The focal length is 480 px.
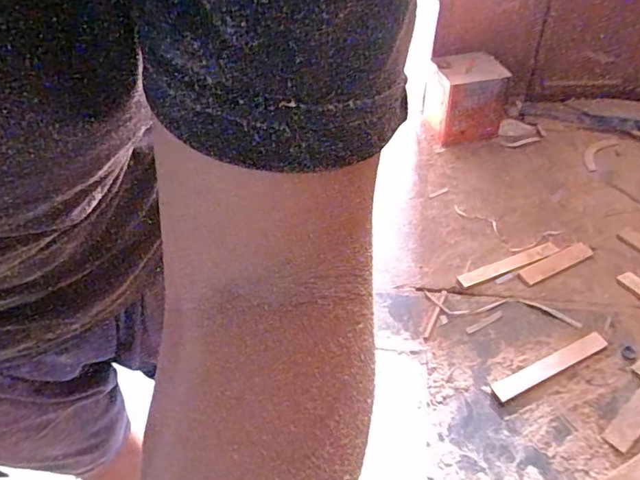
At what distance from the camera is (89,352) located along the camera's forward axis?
0.478m

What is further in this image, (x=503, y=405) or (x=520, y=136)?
(x=520, y=136)

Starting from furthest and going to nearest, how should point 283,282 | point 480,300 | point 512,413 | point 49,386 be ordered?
point 480,300 → point 512,413 → point 49,386 → point 283,282

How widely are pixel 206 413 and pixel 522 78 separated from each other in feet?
7.074

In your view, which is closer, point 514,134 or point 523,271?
point 523,271

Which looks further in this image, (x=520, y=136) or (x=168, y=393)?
(x=520, y=136)

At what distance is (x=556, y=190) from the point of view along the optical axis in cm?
155.0

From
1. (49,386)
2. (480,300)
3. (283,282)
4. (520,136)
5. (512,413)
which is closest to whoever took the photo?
(283,282)

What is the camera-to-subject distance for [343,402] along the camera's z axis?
16.4 centimetres

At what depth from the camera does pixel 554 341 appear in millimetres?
1195

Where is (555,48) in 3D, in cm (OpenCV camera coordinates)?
(85.5, -69.8, 178.8)

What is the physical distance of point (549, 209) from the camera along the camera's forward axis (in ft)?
4.819

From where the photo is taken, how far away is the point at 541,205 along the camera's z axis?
1.490 metres

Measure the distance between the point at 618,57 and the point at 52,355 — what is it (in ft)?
4.716

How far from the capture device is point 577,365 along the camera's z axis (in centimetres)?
113.5

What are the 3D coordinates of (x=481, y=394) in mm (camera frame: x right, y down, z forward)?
(375, 360, 1135)

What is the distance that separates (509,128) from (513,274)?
67.0cm

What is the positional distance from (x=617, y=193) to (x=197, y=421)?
166.1 cm

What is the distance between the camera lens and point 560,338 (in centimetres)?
119.8

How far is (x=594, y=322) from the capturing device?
1.194 meters

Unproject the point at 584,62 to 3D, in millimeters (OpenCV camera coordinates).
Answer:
(845, -570, 1576)

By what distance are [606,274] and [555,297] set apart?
16.7 centimetres

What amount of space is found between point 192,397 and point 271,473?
0.038 meters
